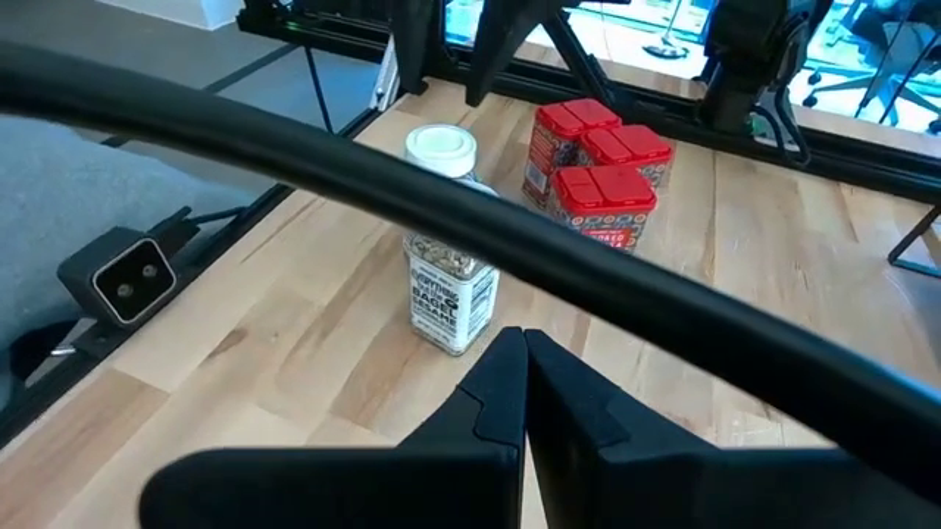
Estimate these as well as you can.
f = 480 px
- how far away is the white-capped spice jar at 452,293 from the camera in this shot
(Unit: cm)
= 27.2
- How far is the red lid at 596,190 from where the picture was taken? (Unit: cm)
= 32.1
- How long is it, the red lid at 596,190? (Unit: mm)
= 66
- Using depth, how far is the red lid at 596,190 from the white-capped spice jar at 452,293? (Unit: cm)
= 12.6
